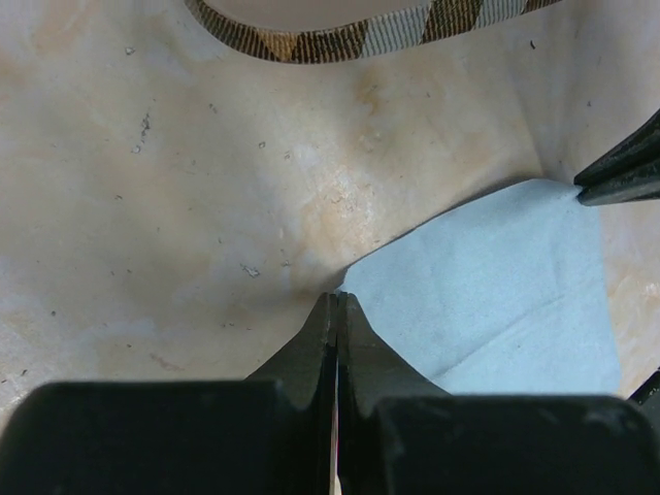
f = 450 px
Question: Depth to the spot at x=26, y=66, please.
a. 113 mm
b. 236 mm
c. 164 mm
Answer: a

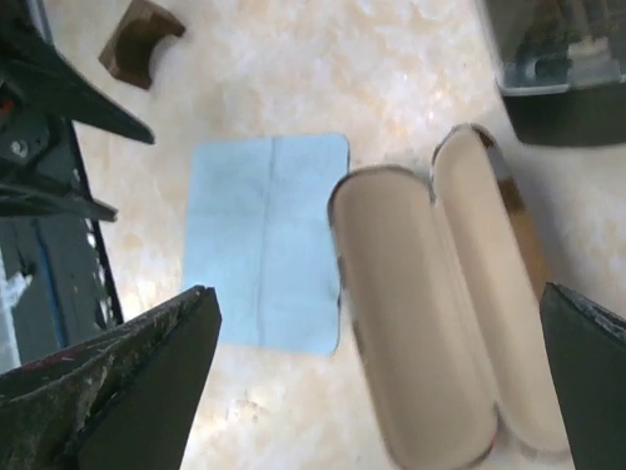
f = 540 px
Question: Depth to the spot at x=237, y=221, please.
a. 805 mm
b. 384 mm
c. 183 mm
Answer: b

